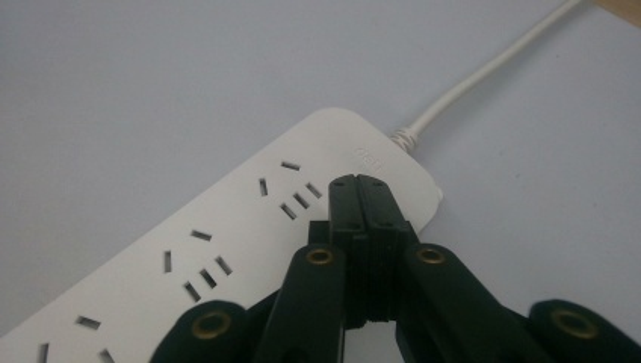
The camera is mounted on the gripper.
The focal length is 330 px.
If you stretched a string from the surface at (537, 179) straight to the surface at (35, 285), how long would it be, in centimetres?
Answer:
Close to 23.9cm.
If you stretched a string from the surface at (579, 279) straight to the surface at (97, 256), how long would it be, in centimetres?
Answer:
Close to 21.5cm.
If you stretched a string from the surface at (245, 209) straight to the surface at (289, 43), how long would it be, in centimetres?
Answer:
Close to 13.2cm.
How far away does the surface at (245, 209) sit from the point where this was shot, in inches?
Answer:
The camera is 4.8in from the surface at (245, 209).
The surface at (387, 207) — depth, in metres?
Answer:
Somewhere near 0.081m.
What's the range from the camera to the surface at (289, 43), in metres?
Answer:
Approximately 0.210m.
